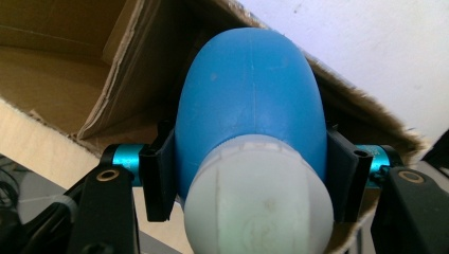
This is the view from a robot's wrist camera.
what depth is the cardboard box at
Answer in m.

Roughly 0.184 metres from the viewpoint.

